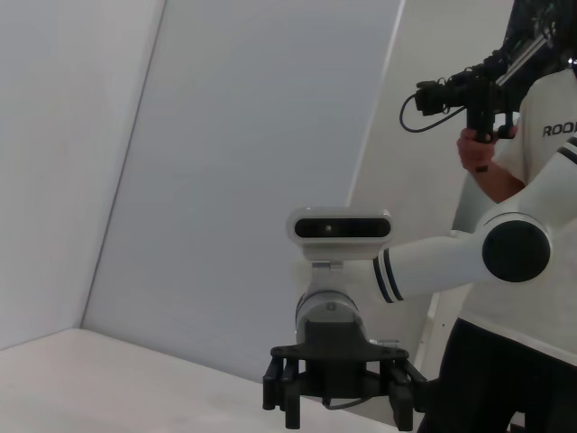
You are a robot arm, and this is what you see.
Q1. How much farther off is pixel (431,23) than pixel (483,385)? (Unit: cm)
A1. 77 centimeters.

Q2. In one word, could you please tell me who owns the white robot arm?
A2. Unknown

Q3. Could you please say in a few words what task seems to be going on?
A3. Operating or testing a robot arm

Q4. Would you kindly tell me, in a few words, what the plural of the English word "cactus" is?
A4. Cacti or cactuses

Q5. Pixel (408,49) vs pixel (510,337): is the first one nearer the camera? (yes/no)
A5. No.

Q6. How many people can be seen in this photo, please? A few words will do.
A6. Just one person

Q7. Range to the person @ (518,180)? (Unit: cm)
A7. 121 centimeters.

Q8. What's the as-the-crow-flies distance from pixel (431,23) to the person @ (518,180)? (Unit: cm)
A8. 98 centimeters.

